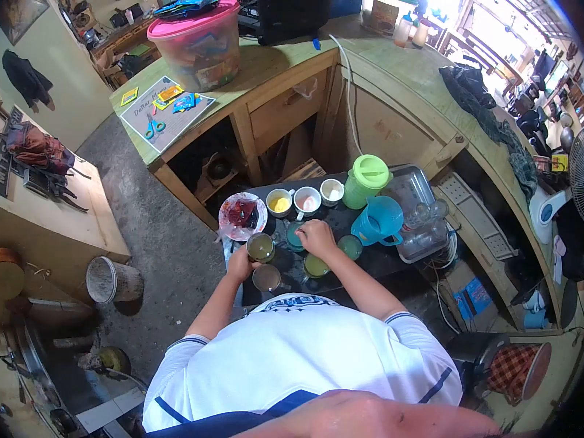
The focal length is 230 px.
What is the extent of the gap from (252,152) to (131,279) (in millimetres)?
1264

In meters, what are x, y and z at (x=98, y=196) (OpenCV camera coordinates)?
(-1.761, -0.195, 1.491)

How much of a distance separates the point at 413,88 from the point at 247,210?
71.4cm

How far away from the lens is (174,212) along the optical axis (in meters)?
1.583

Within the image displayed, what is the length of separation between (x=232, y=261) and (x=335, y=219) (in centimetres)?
37.9

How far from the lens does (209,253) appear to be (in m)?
1.483

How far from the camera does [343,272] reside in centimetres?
50.8

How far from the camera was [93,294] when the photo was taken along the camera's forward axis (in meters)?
1.057

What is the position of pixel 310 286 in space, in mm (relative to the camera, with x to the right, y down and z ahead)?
(61, 215, 700)

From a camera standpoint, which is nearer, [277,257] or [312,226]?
[312,226]

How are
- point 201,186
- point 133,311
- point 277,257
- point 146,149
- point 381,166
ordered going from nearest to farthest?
point 146,149 < point 381,166 < point 277,257 < point 201,186 < point 133,311

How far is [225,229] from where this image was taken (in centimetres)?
69.2

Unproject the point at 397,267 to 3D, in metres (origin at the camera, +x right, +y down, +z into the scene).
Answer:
(0.375, 0.174, 0.728)

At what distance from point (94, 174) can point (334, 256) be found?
8.245ft

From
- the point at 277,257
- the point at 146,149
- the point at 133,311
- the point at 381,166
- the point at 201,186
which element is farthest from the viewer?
the point at 133,311

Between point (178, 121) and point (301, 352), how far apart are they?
608 millimetres

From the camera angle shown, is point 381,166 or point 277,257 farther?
point 277,257

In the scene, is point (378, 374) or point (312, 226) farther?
point (312, 226)

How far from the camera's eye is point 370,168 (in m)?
0.602

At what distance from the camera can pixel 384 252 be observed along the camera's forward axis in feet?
2.396

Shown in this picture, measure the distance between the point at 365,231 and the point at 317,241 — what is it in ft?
0.599

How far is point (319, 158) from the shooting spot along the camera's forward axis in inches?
52.17

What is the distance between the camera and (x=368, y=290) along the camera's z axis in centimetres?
46.7
